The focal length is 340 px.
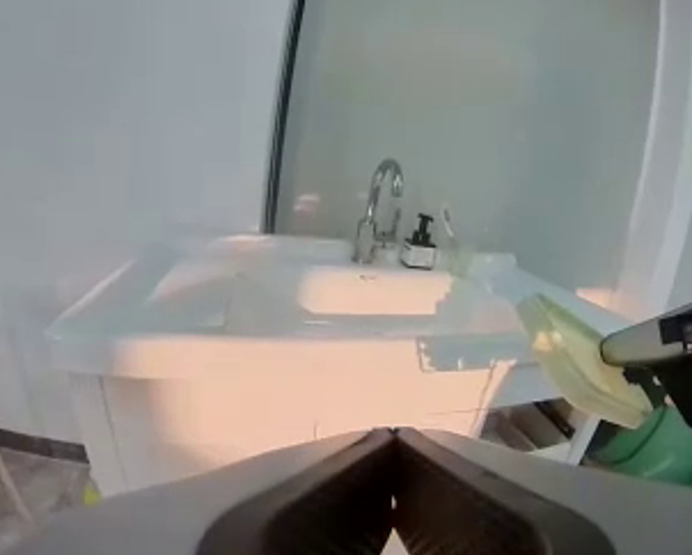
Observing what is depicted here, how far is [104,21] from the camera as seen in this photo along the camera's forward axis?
0.62m

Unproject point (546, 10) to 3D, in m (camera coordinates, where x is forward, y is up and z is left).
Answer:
(0.900, 0.955, -0.696)

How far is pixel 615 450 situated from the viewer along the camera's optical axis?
822 millimetres

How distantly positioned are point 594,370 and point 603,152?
136.3 cm

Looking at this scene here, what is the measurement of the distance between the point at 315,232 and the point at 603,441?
112.3 centimetres

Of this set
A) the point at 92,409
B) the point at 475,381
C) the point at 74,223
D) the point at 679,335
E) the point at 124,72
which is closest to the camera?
the point at 679,335

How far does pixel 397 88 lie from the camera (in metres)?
0.93

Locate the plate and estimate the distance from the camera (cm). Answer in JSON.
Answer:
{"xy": [583, 347], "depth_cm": 22.7}

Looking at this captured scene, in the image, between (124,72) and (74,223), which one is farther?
(74,223)

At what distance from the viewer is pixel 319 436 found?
490 millimetres

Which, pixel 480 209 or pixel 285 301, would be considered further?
pixel 480 209

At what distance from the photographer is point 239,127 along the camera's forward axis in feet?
2.50

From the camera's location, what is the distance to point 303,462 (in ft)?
0.29

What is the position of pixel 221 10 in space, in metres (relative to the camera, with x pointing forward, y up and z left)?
(0.664, 0.615, 0.309)

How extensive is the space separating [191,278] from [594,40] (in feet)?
5.21

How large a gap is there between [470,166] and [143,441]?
1.09 m

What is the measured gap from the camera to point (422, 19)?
869 millimetres

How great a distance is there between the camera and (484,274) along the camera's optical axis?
956mm
